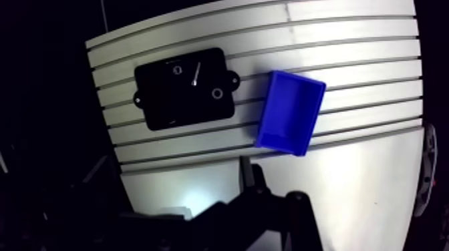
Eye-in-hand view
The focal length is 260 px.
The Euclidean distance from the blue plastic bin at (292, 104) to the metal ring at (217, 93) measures 16.3cm.
